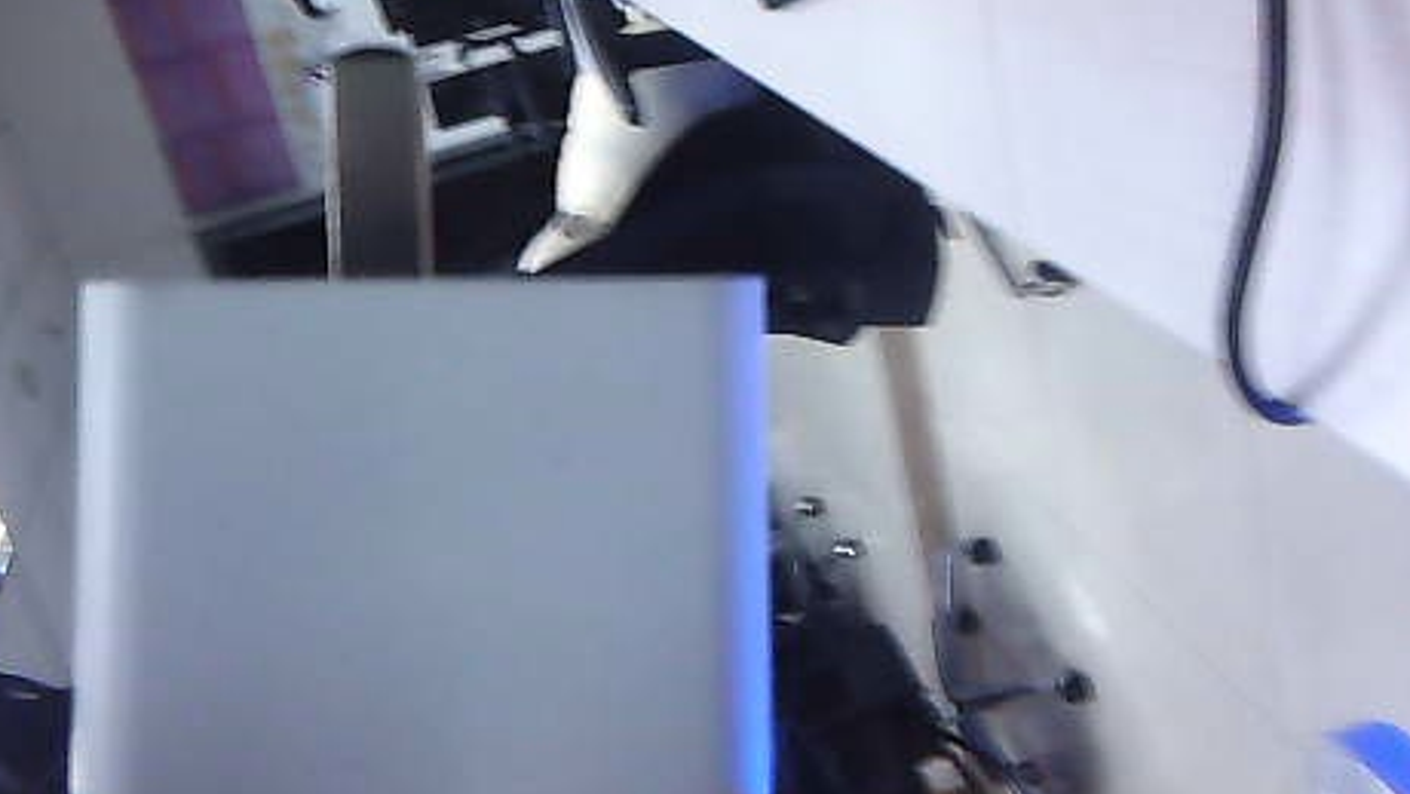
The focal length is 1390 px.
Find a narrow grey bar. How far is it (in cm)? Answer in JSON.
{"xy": [378, 167], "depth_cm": 11.2}
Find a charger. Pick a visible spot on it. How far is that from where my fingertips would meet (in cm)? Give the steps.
Where the fingertips would meet: pixel (448, 750), depth ≈ 9.6 cm
Charger: pixel (427, 593), depth ≈ 8.4 cm
Forward = object depth − fingertip depth = 8.4 − 9.6 = -1.2 cm
Right of the fingertips ≈ 0.0 cm
Down from the fingertips ≈ -1.4 cm
Distance = √(forward² + right² + down²) = √((-1.2)² + 0.0² + (-1.4)²) = 1.8 cm
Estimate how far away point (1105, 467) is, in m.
2.34
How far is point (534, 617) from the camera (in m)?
0.08
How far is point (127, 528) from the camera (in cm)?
8.4
